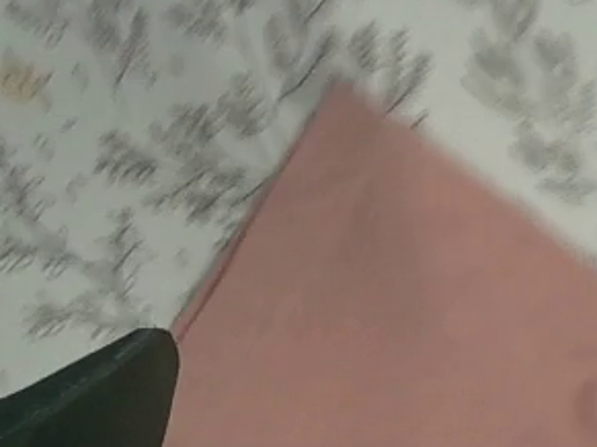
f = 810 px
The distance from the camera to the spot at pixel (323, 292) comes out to 26.3 centimeters.
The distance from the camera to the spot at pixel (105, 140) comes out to 24.8 centimeters.
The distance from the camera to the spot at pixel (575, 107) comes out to 26.4 centimeters.
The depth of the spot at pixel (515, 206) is 26.6 centimeters.
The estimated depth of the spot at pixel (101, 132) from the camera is 24.7 centimeters.
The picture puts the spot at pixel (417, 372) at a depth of 27.0 centimeters.
